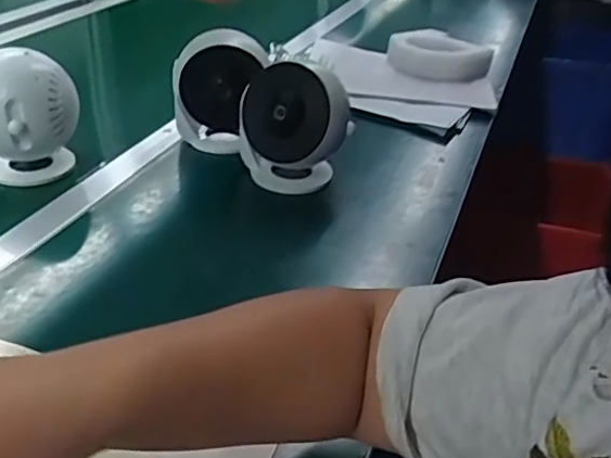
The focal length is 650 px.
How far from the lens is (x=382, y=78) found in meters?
1.016

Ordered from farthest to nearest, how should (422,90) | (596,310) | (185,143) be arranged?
1. (422,90)
2. (185,143)
3. (596,310)

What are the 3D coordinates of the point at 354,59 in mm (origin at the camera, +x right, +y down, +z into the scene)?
(82, -284, 1085)

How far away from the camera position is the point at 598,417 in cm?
25.9

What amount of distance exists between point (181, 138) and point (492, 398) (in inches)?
23.11

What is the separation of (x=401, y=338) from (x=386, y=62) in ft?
2.607

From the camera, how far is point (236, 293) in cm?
57.7

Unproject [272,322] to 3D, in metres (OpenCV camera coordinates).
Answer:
(-0.017, 0.048, 0.332)

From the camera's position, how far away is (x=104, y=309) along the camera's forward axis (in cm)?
53.5

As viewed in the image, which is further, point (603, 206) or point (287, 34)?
point (287, 34)

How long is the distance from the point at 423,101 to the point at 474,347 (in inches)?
26.23

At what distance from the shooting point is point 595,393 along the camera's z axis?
261mm

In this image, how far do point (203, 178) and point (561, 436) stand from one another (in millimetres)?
540

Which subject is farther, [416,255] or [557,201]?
[557,201]

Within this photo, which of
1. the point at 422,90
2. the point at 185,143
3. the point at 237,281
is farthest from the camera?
the point at 422,90

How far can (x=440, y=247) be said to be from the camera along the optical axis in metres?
0.640

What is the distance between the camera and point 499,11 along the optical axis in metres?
1.748

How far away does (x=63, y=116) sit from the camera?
66.3 centimetres

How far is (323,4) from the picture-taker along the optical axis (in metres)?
1.888

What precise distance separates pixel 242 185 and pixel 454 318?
42.6cm

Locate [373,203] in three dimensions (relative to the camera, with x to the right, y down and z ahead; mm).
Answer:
(76, -28, 718)

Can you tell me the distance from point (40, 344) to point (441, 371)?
1.061ft
